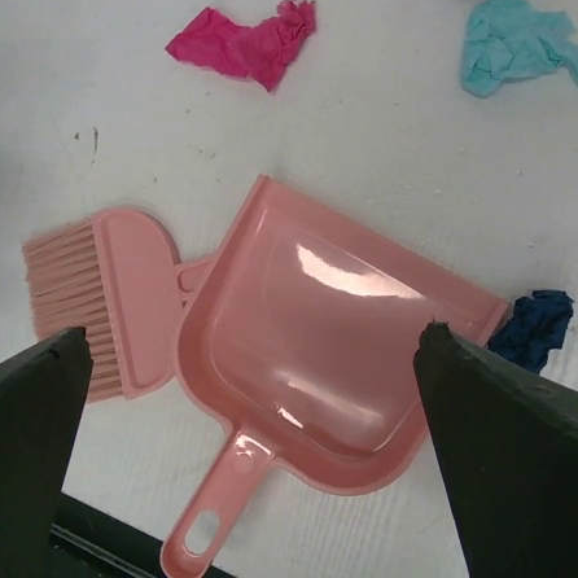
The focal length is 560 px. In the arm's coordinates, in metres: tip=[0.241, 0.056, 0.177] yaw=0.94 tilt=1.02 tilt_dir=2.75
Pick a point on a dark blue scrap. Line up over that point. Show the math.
Dark blue scrap: pixel (533, 332)
Where the gripper would land: (362, 329)
Error right in the image ≈ 0.083 m
Error up in the image ≈ -0.001 m
Image right, in the arm's axes = (cos(yaw), sin(yaw)) = (cos(0.94), sin(0.94)) = (0.590, 0.808)
Image up, in the arm's axes = (-sin(yaw), cos(yaw)) = (-0.808, 0.590)
Move = error right × image right + error up × image up = 0.083 × (0.590, 0.808) + (-0.001) × (-0.808, 0.590) = (0.050, 0.066) m
Goal = tip + move = (0.241, 0.056) + (0.050, 0.066) = (0.291, 0.122) m
Length of the move = √(0.050² + 0.066²) = 0.083 m
Lined up already (within 0.02 m)? 0.083 ≥ 0.02, so no
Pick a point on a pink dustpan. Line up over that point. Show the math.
Pink dustpan: pixel (315, 305)
Where the gripper would land: (362, 329)
Error right in the image ≈ -0.026 m
Error up in the image ≈ 0.013 m
Image right, in the arm's axes = (cos(yaw), sin(yaw)) = (cos(0.94), sin(0.94)) = (0.590, 0.808)
Image up, in the arm's axes = (-sin(yaw), cos(yaw)) = (-0.808, 0.590)
Move = error right × image right + error up × image up = -0.026 × (0.590, 0.808) + 0.013 × (-0.808, 0.590) = (-0.026, -0.013) m
Goal = tip + move = (0.241, 0.056) + (-0.026, -0.013) = (0.215, 0.043) m
Length of the move = √((-0.026)² + (-0.013)²) = 0.029 m
Lined up already (within 0.02 m)? 0.029 ≥ 0.02, so no
